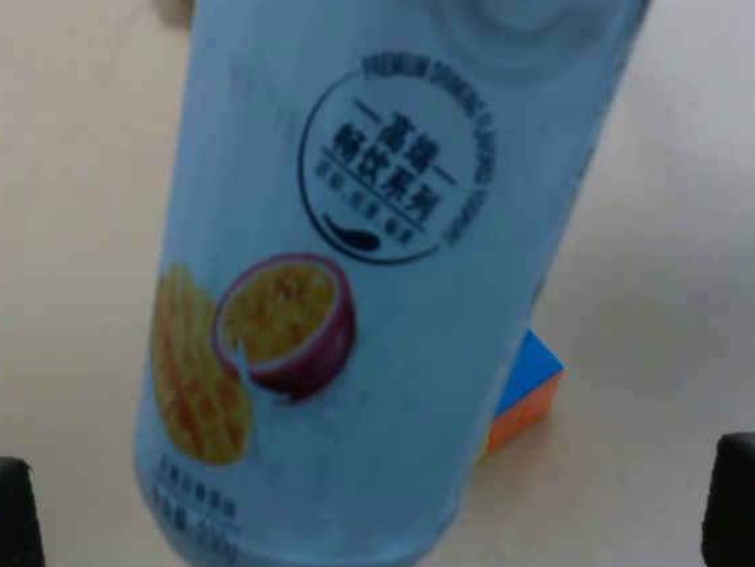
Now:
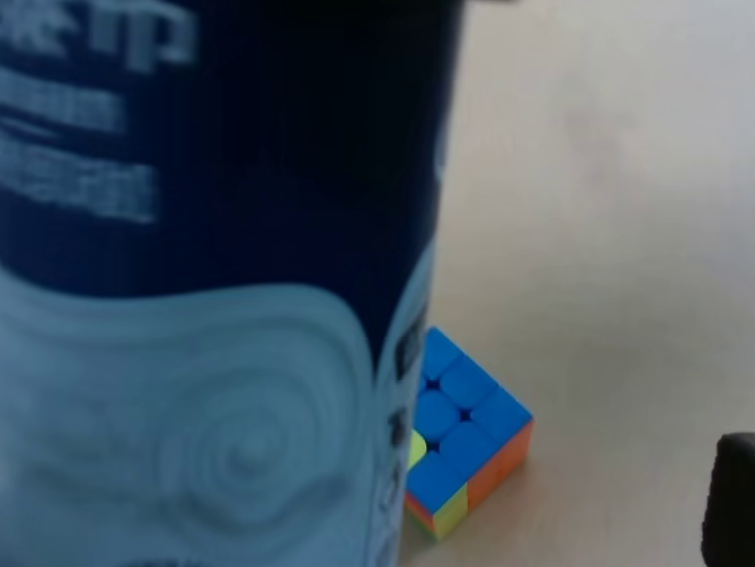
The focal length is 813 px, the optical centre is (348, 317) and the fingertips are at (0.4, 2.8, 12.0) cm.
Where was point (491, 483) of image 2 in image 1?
[512, 430]
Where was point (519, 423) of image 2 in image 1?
[548, 372]
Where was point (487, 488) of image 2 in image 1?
[507, 435]
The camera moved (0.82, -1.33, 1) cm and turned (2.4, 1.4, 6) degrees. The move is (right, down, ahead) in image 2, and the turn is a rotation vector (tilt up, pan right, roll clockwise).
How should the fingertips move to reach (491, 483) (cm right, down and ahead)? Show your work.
In image 1: (512, 430)
Lens distortion: small
Corrected for the turn = (512, 430) rotated by (-2.4, -1.4, -6) degrees = (505, 447)
Shift in y = 447 - 483 = -36 px
Pixels from centre = 447 - 317 = 130 px
Depth = (focal length * move down - pixels from centre * move ahead) / shift = (813 * (-1.33) - 130 * 1) / (-36) = (-1081.29 - 130) / (-36) = -1211.29 / (-36) = 33.6 cm
Right of the camera = (x - centre x) * depth / focal length = (491 - 348) * 33.6 / 813 = 5.9 cm
Down from the camera = (y - centre y) * depth / focal length = (483 - 317) * 33.6 / 813 = 6.9 cm
From the fingertips = (right, down, depth) - fingertips = (5.9, 6.9, 33.6) - (0.4, 2.8, 12.0) = (5.5, 4.1, 21.6) cm
Between the fingers? no
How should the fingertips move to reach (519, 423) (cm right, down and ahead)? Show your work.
In image 1: (548, 372)
Lens distortion: small
Corrected for the turn = (548, 372) rotated by (-2.4, -1.4, -6) degrees = (534, 386)
Shift in y = 386 - 423 = -37 px
Pixels from centre = 386 - 317 = 69 px
Depth = (focal length * move down - pixels from centre * move ahead) / shift = (813 * (-1.33) - 69 * 1) / (-37) = (-1081.29 - 69) / (-37) = -1150.29 / (-37) = 31.1 cm
Right of the camera = (x - centre x) * depth / focal length = (519 - 348) * 31.1 / 813 = 6.5 cm
Down from the camera = (y - centre y) * depth / focal length = (423 - 317) * 31.1 / 813 = 4.1 cm
From the fingertips = (right, down, depth) - fingertips = (6.5, 4.1, 31.1) - (0.4, 2.8, 12.0) = (6.1, 1.3, 19.1) cm
Between the fingers? no
